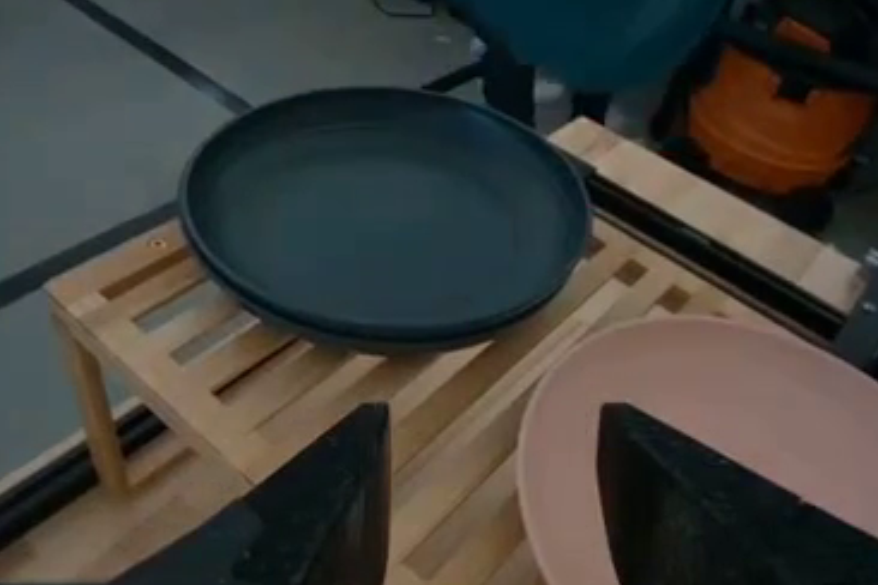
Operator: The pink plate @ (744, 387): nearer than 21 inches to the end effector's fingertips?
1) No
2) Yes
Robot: 2) Yes
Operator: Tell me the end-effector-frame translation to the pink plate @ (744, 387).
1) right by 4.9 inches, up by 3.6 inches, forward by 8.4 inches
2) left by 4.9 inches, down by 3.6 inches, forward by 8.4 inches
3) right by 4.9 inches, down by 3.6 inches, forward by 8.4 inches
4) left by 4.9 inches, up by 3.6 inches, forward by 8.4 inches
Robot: 3) right by 4.9 inches, down by 3.6 inches, forward by 8.4 inches
